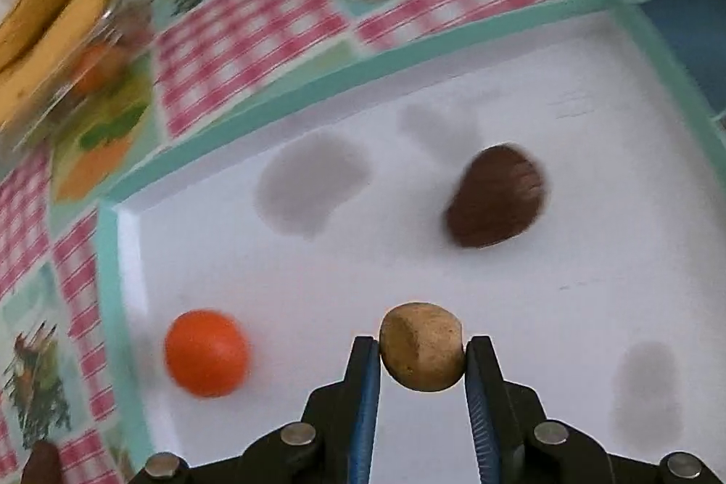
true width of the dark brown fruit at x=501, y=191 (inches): 1.3
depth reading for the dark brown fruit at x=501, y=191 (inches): 6.5
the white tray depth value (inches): 6.8
